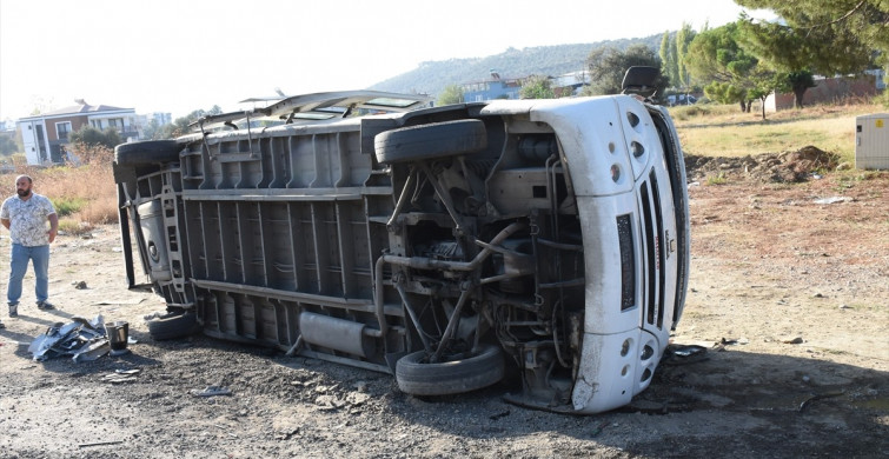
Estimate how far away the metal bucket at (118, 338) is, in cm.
815.6
